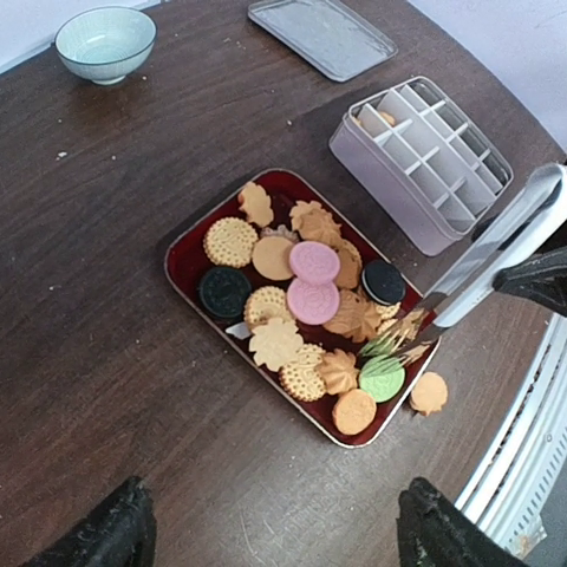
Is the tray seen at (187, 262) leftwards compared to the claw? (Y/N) Y
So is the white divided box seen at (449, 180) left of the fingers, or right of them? right
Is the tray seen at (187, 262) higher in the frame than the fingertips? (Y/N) Y
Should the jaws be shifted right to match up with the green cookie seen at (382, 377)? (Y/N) Y
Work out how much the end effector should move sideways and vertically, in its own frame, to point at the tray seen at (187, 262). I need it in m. left: 0.078 m, down: 0.028 m
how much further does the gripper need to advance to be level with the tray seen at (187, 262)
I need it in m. 0.259 m
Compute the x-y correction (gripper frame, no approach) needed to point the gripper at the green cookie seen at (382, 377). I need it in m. right: 0.094 m, down: 0.118 m
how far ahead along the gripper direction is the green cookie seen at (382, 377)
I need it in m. 0.215 m
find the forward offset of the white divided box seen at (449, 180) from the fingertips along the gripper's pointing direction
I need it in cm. 38.2 cm
